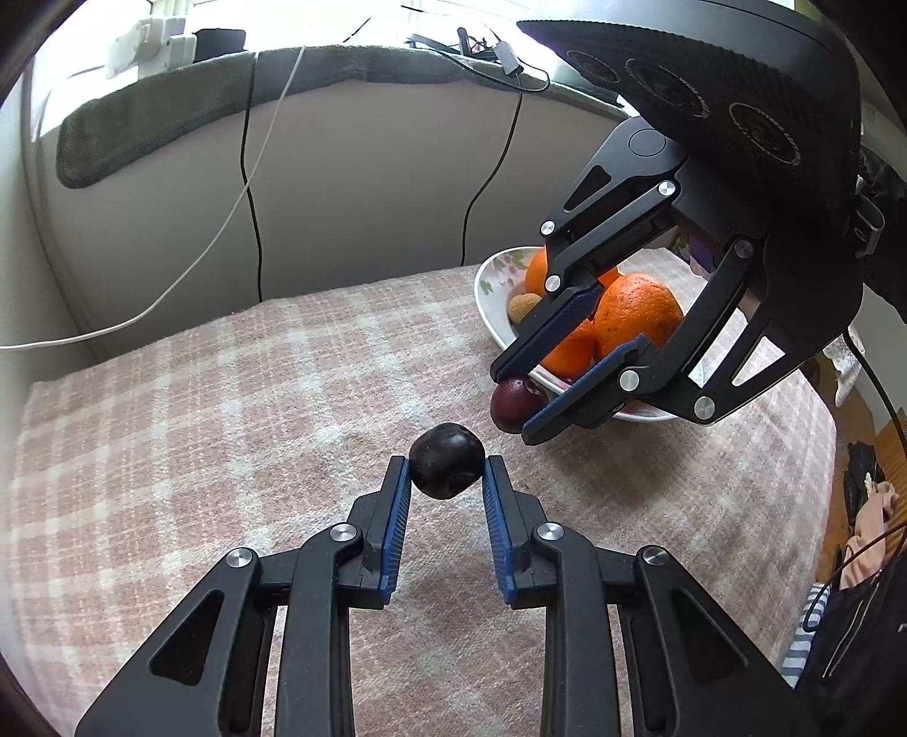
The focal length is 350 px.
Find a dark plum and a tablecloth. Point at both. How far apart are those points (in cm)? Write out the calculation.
Dark plum: at (447, 461), depth ≈ 11.3 cm
Tablecloth: at (238, 409), depth ≈ 16.6 cm
Difference across the image ≈ 11.5 cm
Depth difference = 16.6 - 11.3 = 5.3 cm
Total distance = √(difference across the image² + depth difference²) = √(11.5² + 5.3²) = 12.7 cm
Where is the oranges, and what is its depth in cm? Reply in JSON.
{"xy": [637, 309], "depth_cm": 17.1}
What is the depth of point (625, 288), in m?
0.180
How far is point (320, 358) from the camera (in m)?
0.199
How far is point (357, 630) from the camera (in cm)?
10.9
